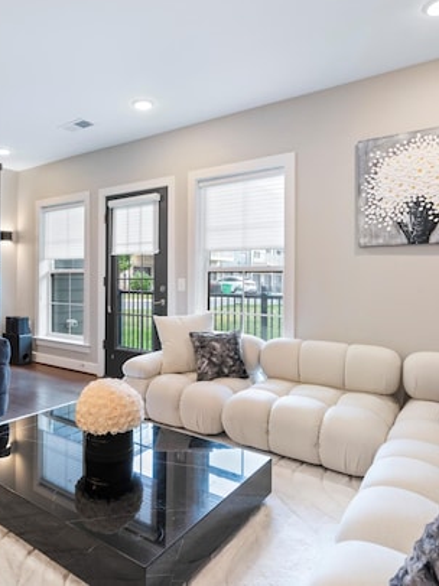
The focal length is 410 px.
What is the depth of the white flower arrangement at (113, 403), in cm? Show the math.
Edge pixels: (74, 408), (144, 408)
True size ≈ 33.9 cm
Apparent size = 144 - 74 = 70 px
Depth = focal length * true size / apparent size = 410 * 33.9 / 70 = 198.6 cm
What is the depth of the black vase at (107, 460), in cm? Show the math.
Edge pixels: (108, 434), (107, 499)
True size ≈ 31.7 cm
Apparent size = sqrt((108 - 107)^2 + (499 - 434)^2) = 65 px
Depth = focal length * true size / apparent size = 410 * 31.7 / 65 = 200.0 cm
